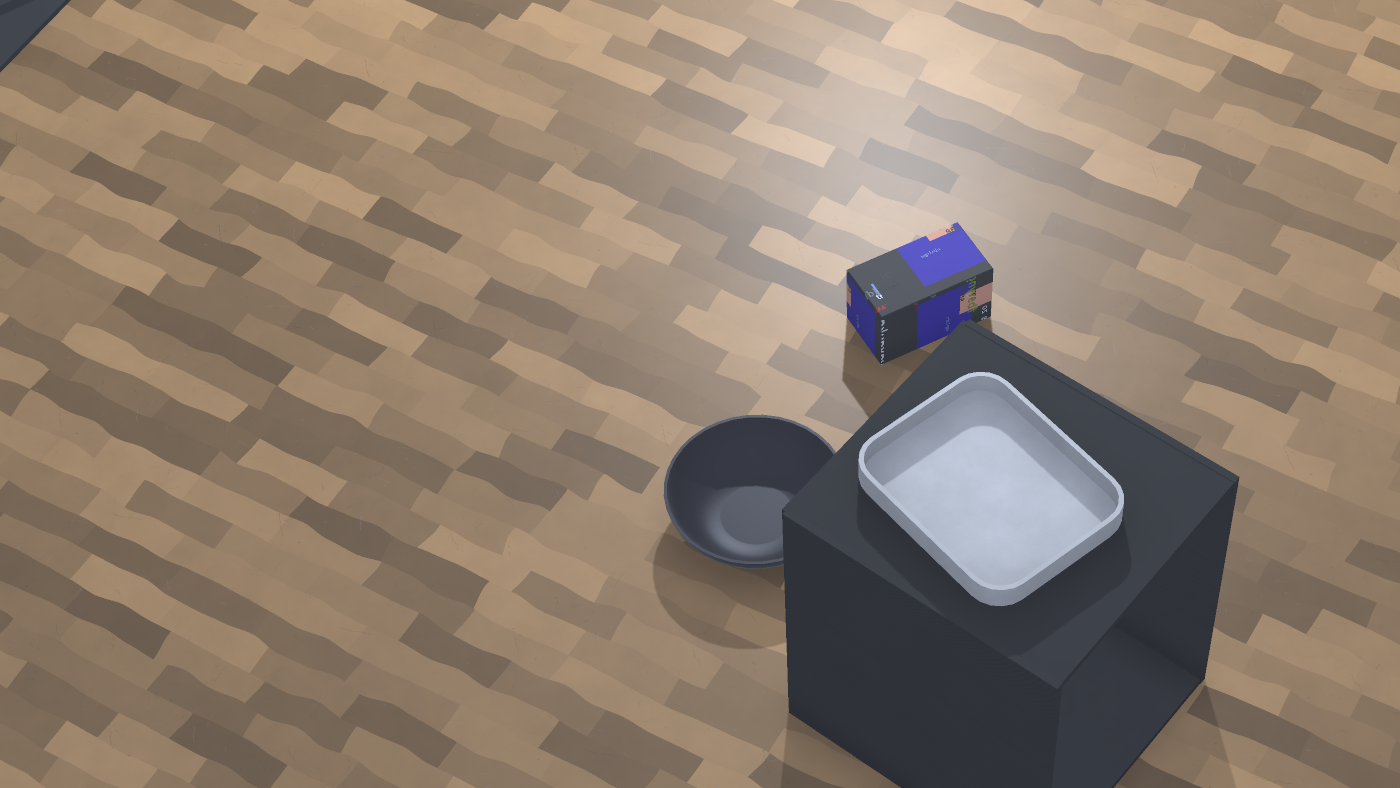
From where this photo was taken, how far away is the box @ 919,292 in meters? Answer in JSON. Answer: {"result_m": 2.88}
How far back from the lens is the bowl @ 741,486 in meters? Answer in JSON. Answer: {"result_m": 2.83}
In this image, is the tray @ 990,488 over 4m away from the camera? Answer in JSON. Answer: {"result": false}
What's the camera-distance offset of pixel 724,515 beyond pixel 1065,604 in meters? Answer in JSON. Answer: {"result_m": 0.44}
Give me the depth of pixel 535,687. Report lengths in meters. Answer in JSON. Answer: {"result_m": 2.71}
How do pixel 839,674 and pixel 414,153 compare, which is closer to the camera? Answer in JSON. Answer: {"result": "pixel 839,674"}
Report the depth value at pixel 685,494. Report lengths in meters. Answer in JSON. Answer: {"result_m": 2.81}
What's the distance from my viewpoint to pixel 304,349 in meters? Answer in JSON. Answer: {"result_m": 2.96}
